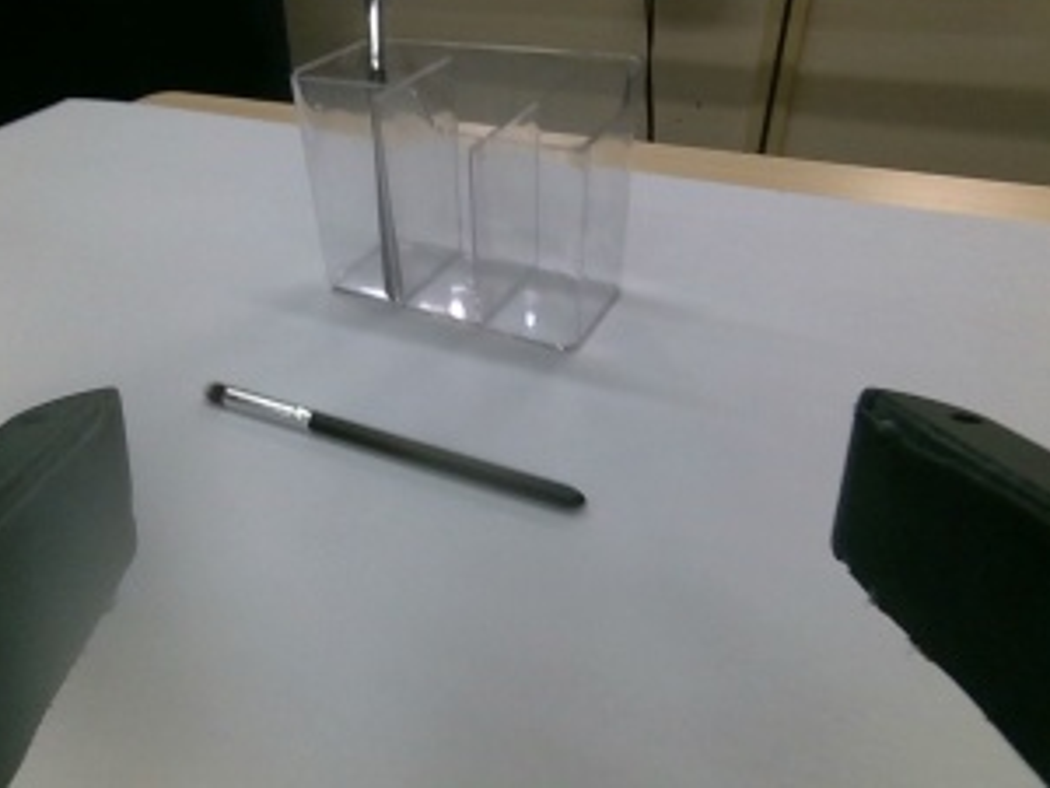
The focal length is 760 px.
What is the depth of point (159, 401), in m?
0.304
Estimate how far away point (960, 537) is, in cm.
7.3
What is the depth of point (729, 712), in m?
0.183
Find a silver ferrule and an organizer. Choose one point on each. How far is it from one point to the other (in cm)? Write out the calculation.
Silver ferrule: at (271, 411), depth: about 28.9 cm
Organizer: at (463, 148), depth: about 27.7 cm
Difference across the image: about 12.0 cm
Depth difference = 28.9 - 27.7 = 1.2 cm
Straight-line distance = sqrt(difference across the image^2 + depth difference^2) = sqrt(12.0^2 + 1.2^2) = 12.1 cm
